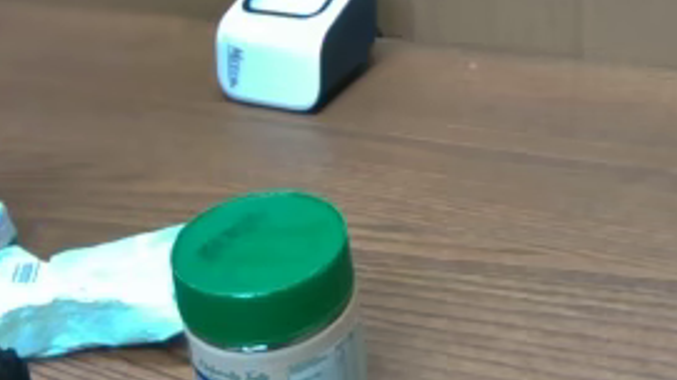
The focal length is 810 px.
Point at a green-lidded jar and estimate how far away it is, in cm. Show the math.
Position in the image: (261, 258)
Edge pixels: (191, 339), (356, 312)
Apparent span = sqrt((356 - 191)^2 + (339 - 312)^2) = 167 px
Actual span ≈ 5.9 cm
Distance from the camera = focal length * actual span / apparent span = 810 * 5.9 / 167 = 28.6 cm
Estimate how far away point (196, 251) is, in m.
0.30
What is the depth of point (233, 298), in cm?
27.5
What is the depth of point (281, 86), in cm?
58.4
